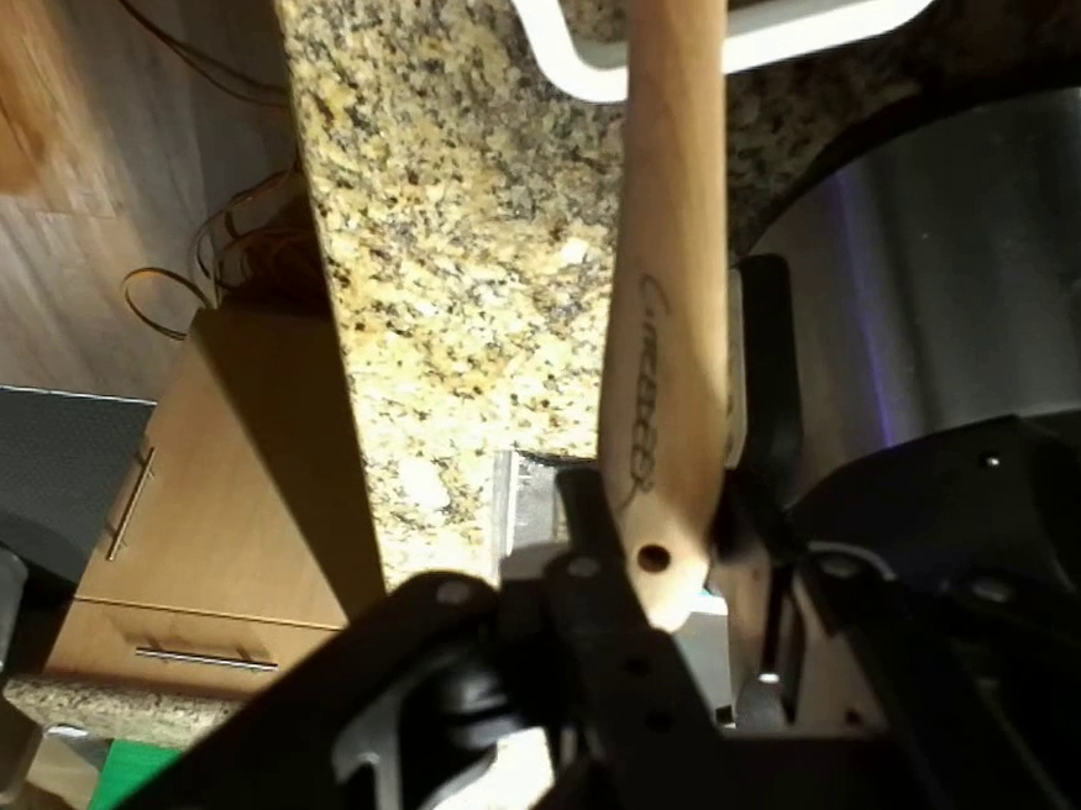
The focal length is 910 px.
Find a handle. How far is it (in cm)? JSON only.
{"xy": [665, 359], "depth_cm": 16.3}
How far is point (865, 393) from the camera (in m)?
0.30
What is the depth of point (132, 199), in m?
1.64
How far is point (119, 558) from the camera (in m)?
1.40
